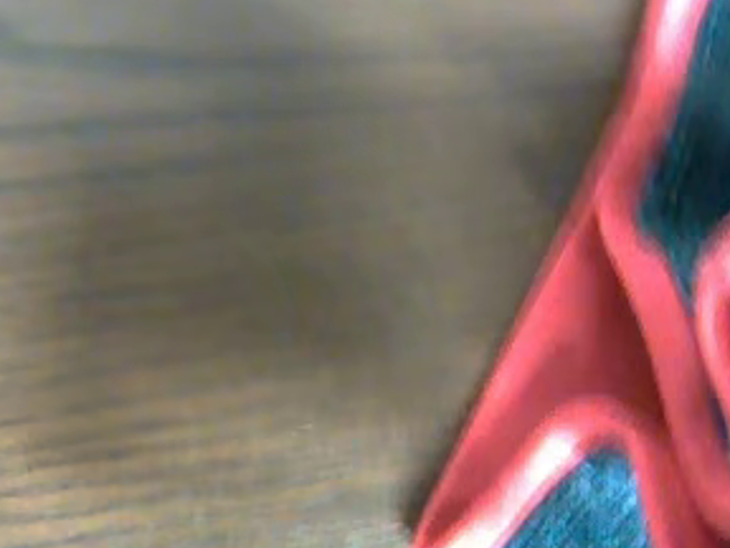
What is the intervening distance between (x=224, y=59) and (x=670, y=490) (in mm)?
141

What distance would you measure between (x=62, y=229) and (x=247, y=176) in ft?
0.153

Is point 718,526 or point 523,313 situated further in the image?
point 523,313

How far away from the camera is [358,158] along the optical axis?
205 mm

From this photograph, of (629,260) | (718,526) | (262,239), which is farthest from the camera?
(262,239)

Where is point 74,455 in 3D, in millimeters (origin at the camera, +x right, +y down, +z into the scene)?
(-67, 42, 182)

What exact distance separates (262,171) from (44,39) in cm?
6.6

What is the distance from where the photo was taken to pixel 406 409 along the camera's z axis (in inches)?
7.55

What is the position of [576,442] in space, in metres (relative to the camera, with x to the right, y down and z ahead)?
(0.043, 0.035, 0.172)

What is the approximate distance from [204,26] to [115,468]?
0.111m

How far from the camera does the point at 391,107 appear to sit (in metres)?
0.209

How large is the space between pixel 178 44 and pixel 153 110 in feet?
0.061

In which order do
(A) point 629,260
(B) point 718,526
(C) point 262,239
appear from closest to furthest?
(B) point 718,526
(A) point 629,260
(C) point 262,239

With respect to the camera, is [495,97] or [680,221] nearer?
[680,221]

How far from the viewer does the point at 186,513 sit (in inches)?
7.14

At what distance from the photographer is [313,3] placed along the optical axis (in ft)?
0.700

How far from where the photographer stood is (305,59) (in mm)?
210

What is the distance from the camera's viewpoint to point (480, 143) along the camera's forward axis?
0.209m

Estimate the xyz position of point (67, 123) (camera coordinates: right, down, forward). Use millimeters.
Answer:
(-74, -37, 200)

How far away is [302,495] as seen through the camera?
0.185m

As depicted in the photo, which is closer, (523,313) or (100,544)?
(100,544)

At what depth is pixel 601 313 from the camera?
7.52 inches

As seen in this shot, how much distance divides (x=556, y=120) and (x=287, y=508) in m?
0.115
